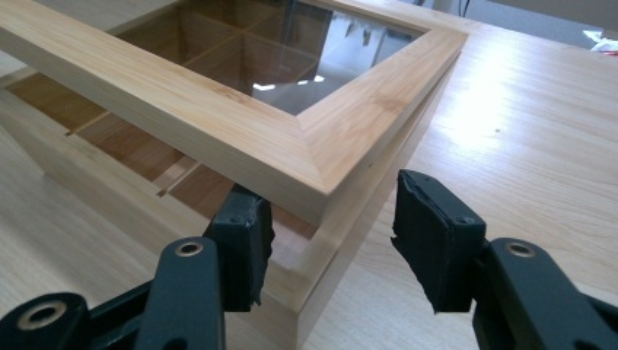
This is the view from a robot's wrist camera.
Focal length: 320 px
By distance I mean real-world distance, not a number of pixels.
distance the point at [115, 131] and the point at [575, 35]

253.8 cm

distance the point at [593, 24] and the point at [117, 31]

172.8 cm

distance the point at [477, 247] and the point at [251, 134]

5.9 cm

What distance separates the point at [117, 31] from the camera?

23.2 cm

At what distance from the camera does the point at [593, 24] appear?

126.9 cm

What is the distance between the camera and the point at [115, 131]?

18.6 cm

